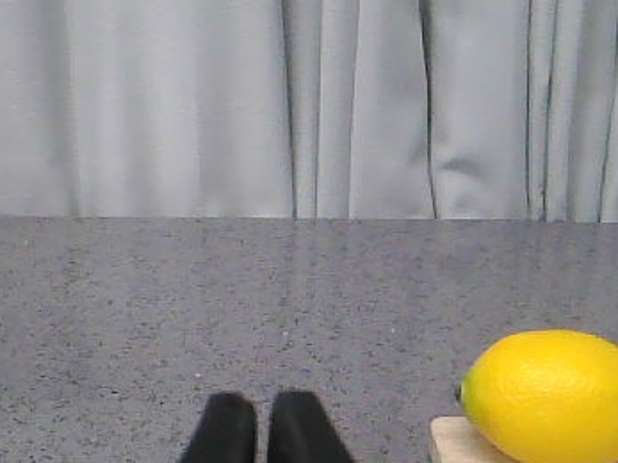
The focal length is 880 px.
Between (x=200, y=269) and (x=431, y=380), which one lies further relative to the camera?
(x=200, y=269)

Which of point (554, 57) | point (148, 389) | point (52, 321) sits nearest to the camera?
point (148, 389)

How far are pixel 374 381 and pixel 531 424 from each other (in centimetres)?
14.1

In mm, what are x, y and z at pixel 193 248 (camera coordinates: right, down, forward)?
(-93, 14, 702)

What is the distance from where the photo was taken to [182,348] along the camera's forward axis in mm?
560

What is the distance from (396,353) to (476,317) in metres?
0.080

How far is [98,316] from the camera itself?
594 mm

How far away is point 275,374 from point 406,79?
0.305 m

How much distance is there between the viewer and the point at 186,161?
74.7 centimetres

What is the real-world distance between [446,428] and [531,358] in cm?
7.0

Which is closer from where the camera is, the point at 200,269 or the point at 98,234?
the point at 200,269

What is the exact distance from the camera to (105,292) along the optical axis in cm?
62.7

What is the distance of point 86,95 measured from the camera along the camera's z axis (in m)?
0.726

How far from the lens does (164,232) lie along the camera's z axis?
0.729 meters

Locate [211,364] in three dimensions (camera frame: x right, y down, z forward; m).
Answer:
(-0.061, 0.082, 0.544)

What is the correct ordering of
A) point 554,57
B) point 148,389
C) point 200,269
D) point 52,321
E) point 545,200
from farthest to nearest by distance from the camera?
point 545,200
point 554,57
point 200,269
point 52,321
point 148,389

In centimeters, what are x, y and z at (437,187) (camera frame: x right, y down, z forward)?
(11.3, -3.9, 77.9)

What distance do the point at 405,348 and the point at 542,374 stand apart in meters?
0.167

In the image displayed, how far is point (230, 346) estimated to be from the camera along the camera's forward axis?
1.853 ft

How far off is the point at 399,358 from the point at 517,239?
0.743 feet

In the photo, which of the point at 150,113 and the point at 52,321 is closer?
the point at 52,321

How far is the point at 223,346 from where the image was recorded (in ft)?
1.852

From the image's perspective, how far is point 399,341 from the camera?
581 mm
